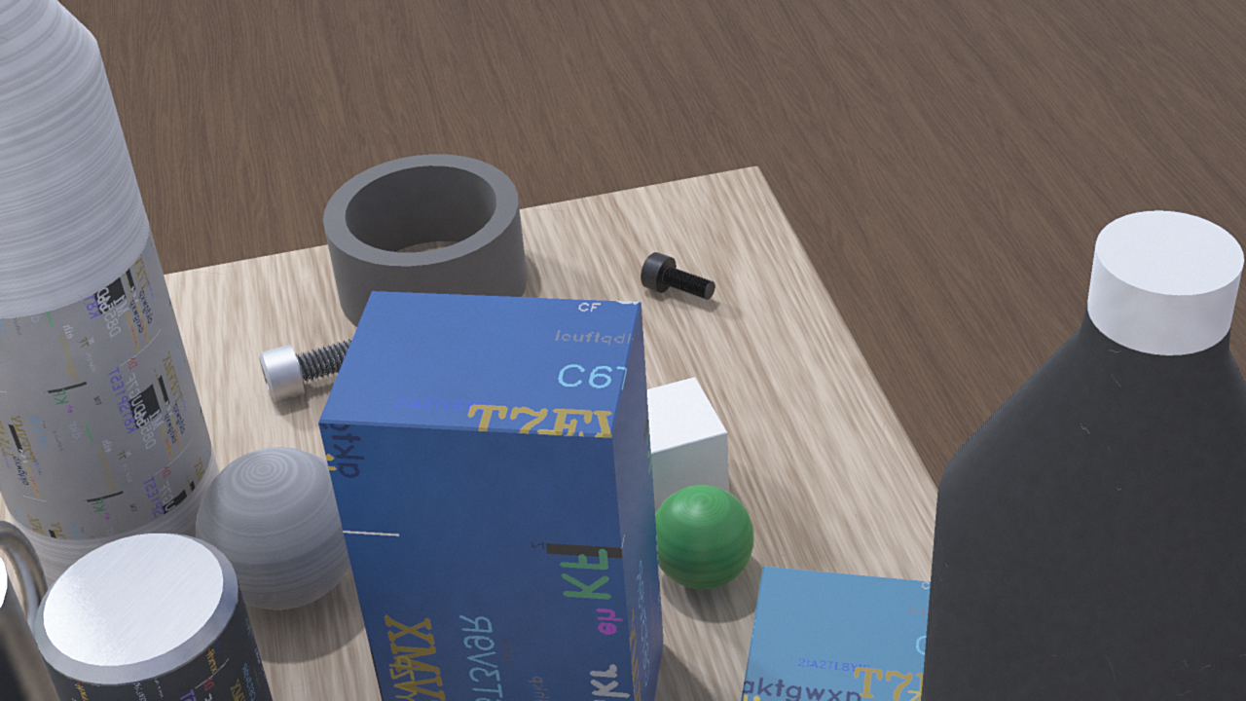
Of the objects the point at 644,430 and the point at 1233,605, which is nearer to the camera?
the point at 1233,605

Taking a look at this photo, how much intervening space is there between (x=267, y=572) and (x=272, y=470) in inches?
1.60

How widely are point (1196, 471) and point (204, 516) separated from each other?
0.434 meters

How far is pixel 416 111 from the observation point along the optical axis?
234.2 cm

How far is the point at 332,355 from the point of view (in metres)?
0.821

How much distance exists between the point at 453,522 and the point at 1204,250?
282mm

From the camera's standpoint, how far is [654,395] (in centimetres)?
75.1

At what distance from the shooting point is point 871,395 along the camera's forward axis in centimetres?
80.2

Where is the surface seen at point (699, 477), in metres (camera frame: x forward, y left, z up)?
(0.741, -0.033, -0.055)

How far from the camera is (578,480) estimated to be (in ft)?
1.788

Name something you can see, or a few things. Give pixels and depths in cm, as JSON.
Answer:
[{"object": "bolt", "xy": [668, 276], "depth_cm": 86.2}, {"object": "ball", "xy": [276, 527], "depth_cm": 67.7}]

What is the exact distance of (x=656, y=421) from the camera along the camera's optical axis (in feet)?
2.421

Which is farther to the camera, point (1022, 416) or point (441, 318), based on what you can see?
point (441, 318)

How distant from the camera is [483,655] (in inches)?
23.90

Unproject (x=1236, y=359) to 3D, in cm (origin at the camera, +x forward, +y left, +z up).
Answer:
(184.6, -65.9, -1.0)

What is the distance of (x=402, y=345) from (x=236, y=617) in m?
0.104

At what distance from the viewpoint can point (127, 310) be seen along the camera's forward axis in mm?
654

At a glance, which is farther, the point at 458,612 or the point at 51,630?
the point at 458,612
